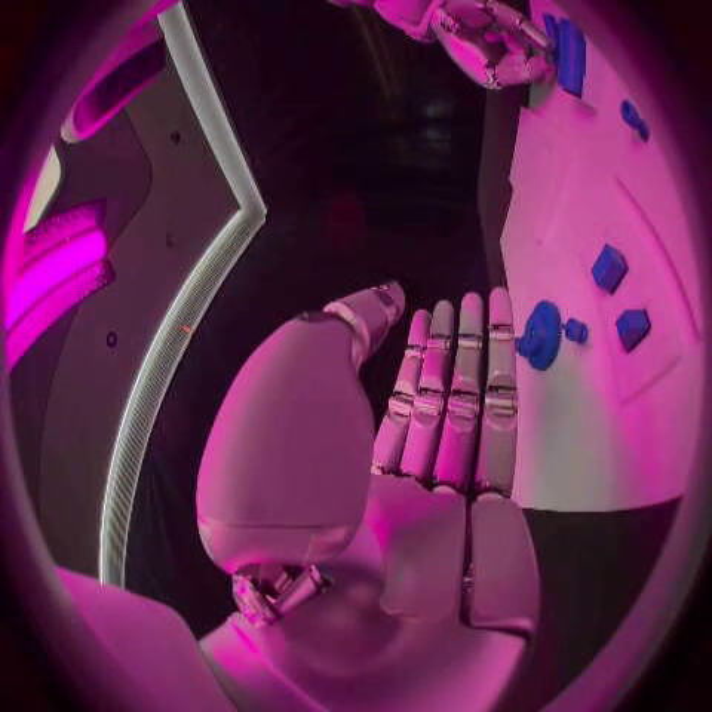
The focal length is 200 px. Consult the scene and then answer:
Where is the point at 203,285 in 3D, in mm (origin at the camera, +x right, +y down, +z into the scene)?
(-1163, -430, 1208)

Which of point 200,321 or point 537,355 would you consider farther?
point 200,321

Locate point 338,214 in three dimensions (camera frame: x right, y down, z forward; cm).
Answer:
(-12.6, -71.6, 113.9)

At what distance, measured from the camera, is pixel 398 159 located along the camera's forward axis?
88.7cm

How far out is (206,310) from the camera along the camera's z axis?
49.66 inches

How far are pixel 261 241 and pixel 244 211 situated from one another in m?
0.325

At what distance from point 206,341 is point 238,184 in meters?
1.061

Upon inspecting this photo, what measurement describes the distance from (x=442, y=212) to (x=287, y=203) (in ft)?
3.924

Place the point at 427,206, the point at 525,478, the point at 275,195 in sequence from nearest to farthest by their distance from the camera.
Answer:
the point at 525,478 → the point at 427,206 → the point at 275,195

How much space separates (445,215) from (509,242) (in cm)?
75.4

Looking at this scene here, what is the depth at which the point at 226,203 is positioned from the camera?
125.8 centimetres

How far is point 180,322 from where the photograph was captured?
1.120 meters

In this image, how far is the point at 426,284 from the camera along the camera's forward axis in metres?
0.807

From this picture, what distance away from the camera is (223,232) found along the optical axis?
4.101 feet

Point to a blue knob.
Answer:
(542,334)

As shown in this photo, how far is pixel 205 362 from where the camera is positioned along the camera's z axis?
3.546ft

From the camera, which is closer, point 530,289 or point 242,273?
point 530,289

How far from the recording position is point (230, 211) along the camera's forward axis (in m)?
1.289
